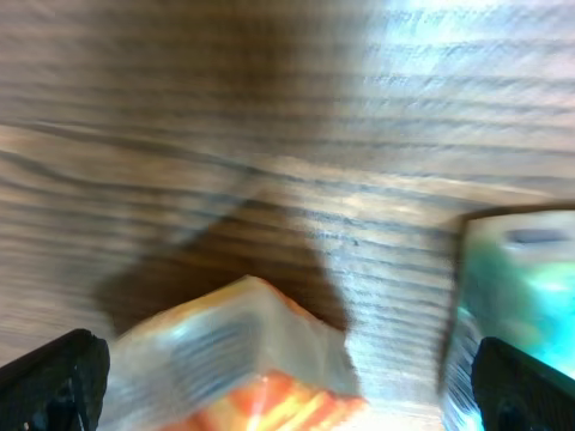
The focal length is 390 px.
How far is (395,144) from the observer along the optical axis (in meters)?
0.095

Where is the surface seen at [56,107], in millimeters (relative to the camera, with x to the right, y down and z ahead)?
(-57, -27, 96)

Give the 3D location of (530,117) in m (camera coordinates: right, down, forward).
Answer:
(0.057, -0.023, 0.091)

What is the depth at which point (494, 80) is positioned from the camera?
8.8 cm

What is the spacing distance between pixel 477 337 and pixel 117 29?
0.386ft

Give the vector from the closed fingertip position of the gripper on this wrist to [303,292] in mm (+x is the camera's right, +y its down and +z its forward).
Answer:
(6, -11, 20)

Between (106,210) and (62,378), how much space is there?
0.146ft

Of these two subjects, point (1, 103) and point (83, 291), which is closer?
point (1, 103)

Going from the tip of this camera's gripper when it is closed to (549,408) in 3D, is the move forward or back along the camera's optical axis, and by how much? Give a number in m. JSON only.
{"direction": "back", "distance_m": 0.026}

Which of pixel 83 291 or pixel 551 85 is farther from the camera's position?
pixel 83 291

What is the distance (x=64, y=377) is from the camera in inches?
3.21

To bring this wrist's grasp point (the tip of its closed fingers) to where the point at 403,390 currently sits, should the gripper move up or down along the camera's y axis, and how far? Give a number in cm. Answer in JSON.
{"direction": "down", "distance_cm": 2.5}

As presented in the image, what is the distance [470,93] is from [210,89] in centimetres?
6.0

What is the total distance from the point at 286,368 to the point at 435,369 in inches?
2.47

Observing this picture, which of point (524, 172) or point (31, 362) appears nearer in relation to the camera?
point (31, 362)

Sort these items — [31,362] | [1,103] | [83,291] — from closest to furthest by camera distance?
[31,362]
[1,103]
[83,291]

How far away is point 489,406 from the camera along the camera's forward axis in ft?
0.289

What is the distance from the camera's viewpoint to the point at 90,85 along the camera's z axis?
93 mm

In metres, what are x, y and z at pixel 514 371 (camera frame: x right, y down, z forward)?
(0.046, 0.032, 0.079)

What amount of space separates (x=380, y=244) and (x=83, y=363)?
7.9 centimetres

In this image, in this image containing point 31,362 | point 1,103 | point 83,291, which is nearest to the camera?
point 31,362

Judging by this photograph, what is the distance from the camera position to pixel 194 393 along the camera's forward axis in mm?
87

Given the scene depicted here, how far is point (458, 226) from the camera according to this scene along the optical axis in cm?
10.3

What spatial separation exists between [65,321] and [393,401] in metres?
0.112

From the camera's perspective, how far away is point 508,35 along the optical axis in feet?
0.274

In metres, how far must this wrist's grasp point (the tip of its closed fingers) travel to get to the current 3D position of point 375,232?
0.040

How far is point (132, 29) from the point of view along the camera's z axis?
0.286 ft
